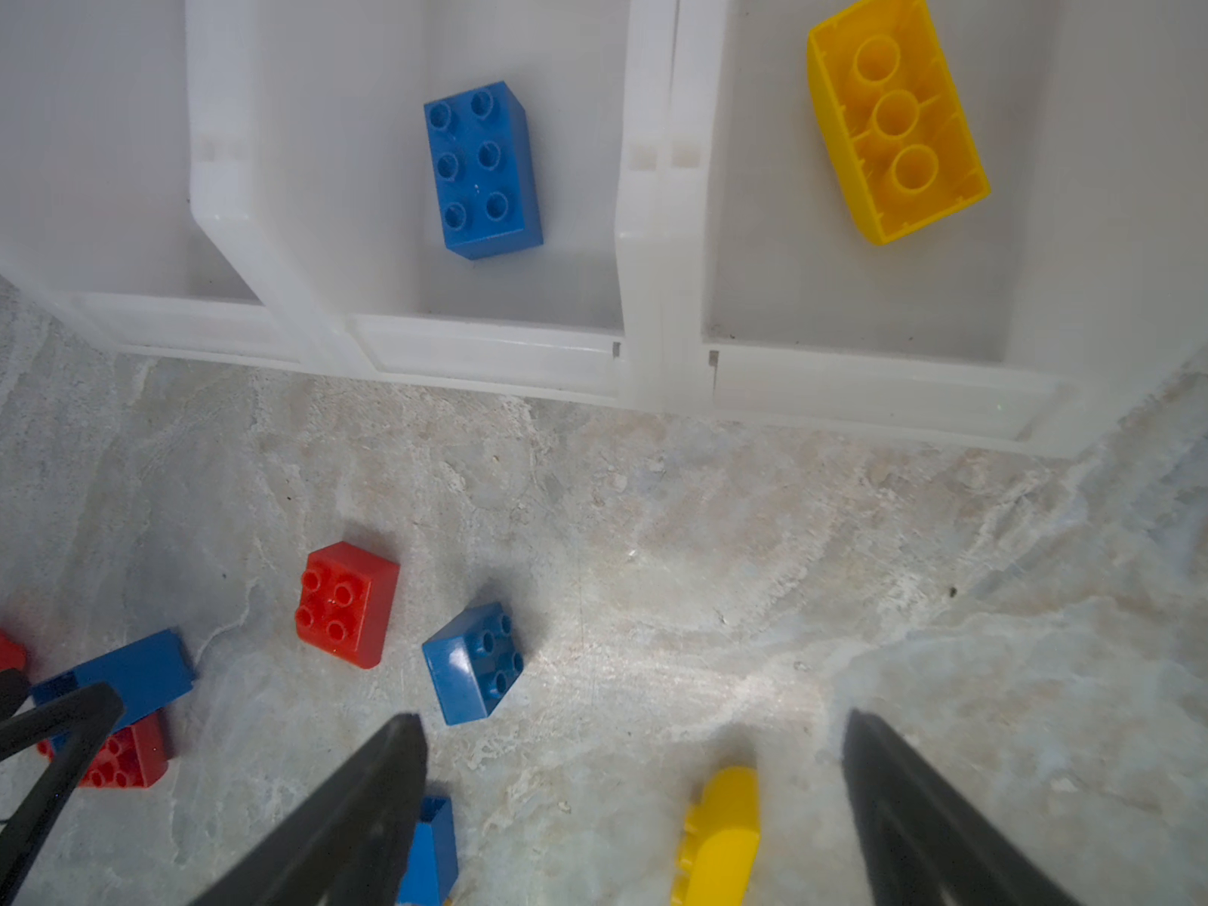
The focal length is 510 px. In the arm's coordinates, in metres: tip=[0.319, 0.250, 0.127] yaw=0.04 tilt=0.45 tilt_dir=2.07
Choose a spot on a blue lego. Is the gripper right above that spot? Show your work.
Blue lego: pixel (473, 121)
Spot straight below the gripper: (692, 566)
Error right in the image ≈ -0.074 m
Error up in the image ≈ 0.153 m
Image right, in the arm's axes = (cos(yaw), sin(yaw)) = (cos(0.04), sin(0.04)) = (0.999, 0.040)
Image up, in the arm's axes = (-sin(yaw), cos(yaw)) = (-0.040, 0.999)
Move = error right × image right + error up × image up = -0.074 × (0.999, 0.040) + 0.153 × (-0.040, 0.999) = (-0.080, 0.150) m
New position = tip + move = (0.319, 0.250) + (-0.080, 0.150) = (0.239, 0.400) m
Distance to move = √((-0.080)² + 0.150²) = 0.170 m
Lined up (within 0.02 m)? 0.170 ≥ 0.02, so no
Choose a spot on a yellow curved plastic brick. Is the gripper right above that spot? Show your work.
Yellow curved plastic brick: pixel (881, 86)
Spot straight below the gripper: (692, 566)
Error right in the image ≈ 0.059 m
Error up in the image ≈ 0.148 m
Image right, in the arm's axes = (cos(yaw), sin(yaw)) = (cos(0.04), sin(0.04)) = (0.999, 0.040)
Image up, in the arm's axes = (-sin(yaw), cos(yaw)) = (-0.040, 0.999)
Move = error right × image right + error up × image up = 0.059 × (0.999, 0.040) + 0.148 × (-0.040, 0.999) = (0.053, 0.150) m
New position = tip + move = (0.319, 0.250) + (0.053, 0.150) = (0.372, 0.400) m
Distance to move = √(0.053² + 0.150²) = 0.159 m
Lined up (within 0.02 m)? 0.159 ≥ 0.02, so no
